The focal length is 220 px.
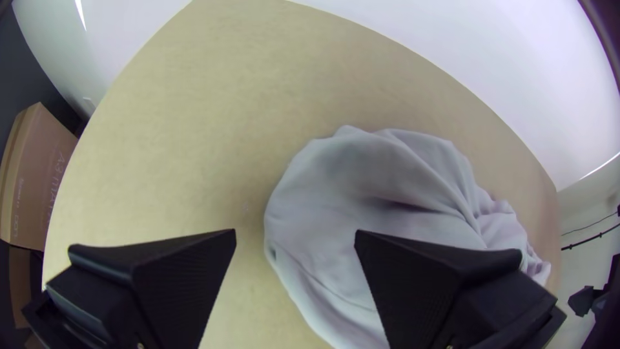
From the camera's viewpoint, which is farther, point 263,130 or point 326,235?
point 263,130

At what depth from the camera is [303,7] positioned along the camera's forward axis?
9.90 inches

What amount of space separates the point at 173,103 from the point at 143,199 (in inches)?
3.36

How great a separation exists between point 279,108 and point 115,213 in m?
0.16

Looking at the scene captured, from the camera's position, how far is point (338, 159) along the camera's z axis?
0.480ft

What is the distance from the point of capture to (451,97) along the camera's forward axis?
0.26m

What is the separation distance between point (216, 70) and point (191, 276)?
0.18 meters

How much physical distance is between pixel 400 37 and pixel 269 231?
346 mm

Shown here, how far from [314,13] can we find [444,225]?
0.984 feet

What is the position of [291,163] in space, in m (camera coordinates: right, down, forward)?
(-0.003, -0.010, 0.163)

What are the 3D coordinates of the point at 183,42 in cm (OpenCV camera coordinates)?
(-12.4, -14.8, 18.8)

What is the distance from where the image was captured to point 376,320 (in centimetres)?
11.1

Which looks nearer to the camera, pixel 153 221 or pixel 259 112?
pixel 153 221

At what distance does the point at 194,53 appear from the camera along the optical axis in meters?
0.19

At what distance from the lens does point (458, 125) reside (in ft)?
0.80

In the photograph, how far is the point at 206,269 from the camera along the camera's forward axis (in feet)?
0.25

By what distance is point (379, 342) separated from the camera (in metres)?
0.11

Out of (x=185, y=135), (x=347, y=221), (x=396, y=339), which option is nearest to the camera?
(x=396, y=339)

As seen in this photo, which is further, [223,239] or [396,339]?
[223,239]

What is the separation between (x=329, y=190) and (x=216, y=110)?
11.2 cm

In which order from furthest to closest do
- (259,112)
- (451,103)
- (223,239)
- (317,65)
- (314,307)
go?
(451,103), (317,65), (259,112), (314,307), (223,239)

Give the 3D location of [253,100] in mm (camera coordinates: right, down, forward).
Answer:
(-36, -66, 181)

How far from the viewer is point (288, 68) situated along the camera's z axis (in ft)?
0.66
